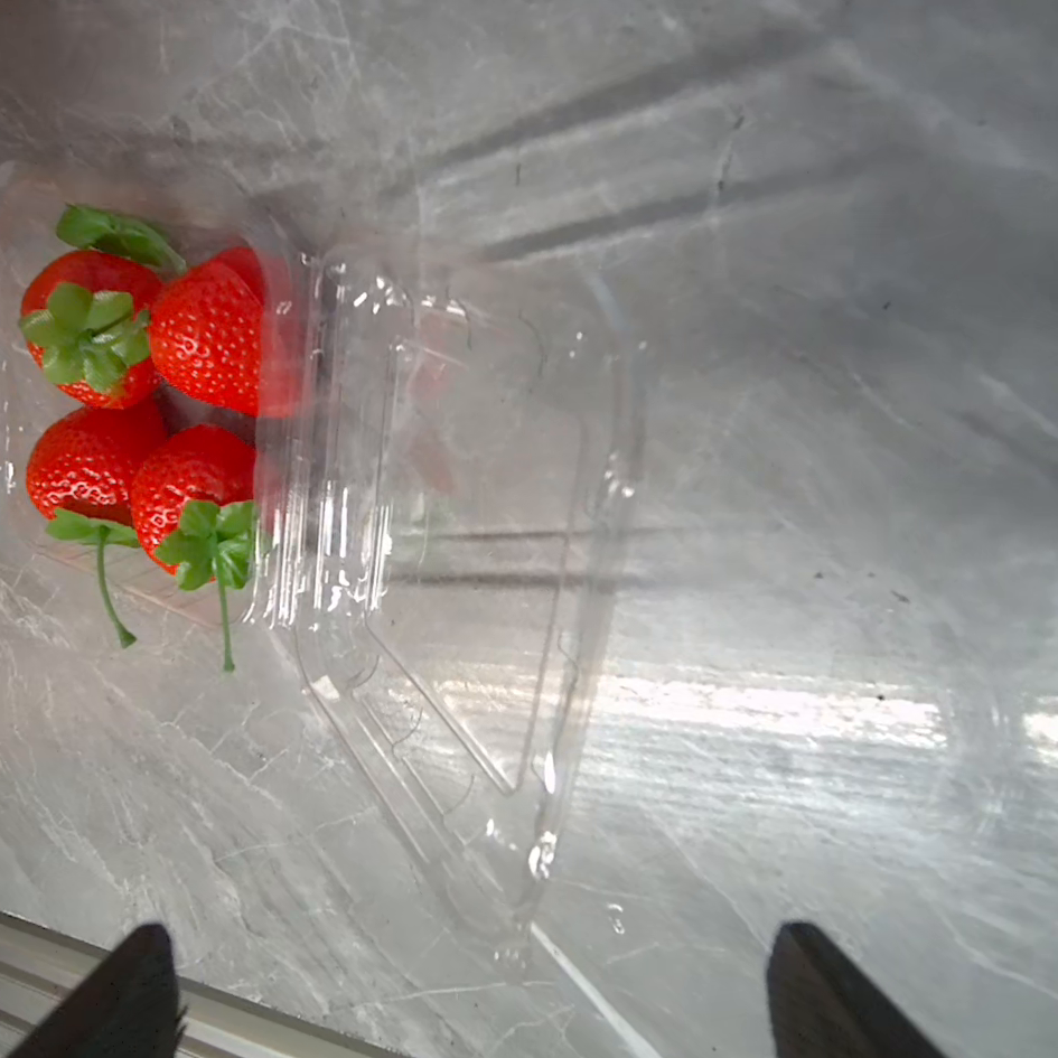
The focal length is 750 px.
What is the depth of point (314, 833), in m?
0.25
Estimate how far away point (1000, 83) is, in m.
0.13
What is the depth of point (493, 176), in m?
0.17
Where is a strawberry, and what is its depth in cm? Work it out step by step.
Location: (194, 512)
Edge pixels: (144, 549), (253, 549)
Apparent span = 253 - 144 = 109 px
Actual span ≈ 2.8 cm
Distance = focal length × actual span / apparent span = 750 × 2.8 / 109 = 19.3 cm
